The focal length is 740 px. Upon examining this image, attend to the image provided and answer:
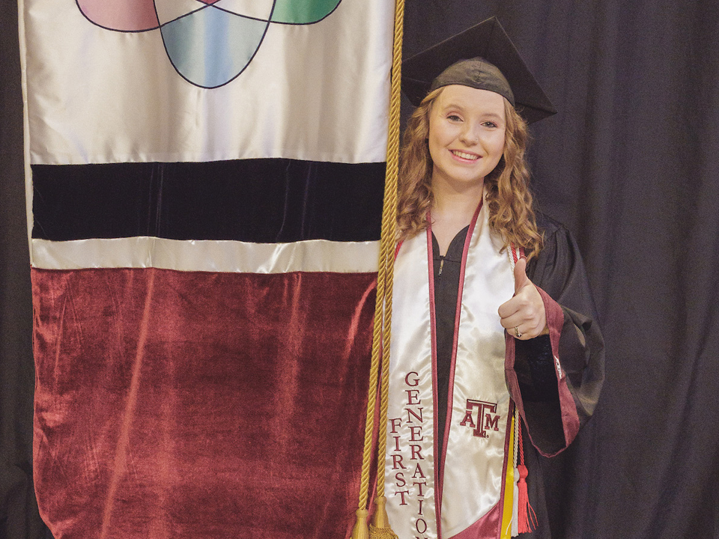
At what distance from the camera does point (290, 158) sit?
4.56 feet

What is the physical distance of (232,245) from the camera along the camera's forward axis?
1.42 meters

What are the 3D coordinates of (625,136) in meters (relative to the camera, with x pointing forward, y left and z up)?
(2.05, -0.74, 0.37)

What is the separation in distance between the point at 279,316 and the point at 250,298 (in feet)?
0.22

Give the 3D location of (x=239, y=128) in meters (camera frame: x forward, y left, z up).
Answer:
(1.41, 0.23, 0.27)

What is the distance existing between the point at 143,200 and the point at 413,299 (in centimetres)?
61

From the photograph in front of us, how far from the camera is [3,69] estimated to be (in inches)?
87.0

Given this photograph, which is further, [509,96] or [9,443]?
[9,443]

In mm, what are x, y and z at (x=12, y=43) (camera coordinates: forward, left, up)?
(2204, 1035, 674)

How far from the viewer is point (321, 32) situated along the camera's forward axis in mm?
1353

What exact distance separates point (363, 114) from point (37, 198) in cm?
69

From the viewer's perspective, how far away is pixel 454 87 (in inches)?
64.9

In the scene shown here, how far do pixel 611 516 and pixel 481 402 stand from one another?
2.42 ft

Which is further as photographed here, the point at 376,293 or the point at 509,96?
the point at 509,96

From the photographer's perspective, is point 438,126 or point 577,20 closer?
point 438,126

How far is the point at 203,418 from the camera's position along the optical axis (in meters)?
1.43

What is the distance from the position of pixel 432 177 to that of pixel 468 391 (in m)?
0.51

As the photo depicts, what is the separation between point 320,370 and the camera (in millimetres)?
1375

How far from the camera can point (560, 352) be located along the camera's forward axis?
156 centimetres

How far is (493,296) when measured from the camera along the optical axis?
1646 mm

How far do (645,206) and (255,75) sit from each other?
1.20 m

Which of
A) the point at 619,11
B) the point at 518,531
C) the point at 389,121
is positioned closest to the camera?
the point at 389,121

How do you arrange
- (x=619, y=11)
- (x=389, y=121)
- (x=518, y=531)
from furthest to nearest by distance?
1. (x=619, y=11)
2. (x=518, y=531)
3. (x=389, y=121)
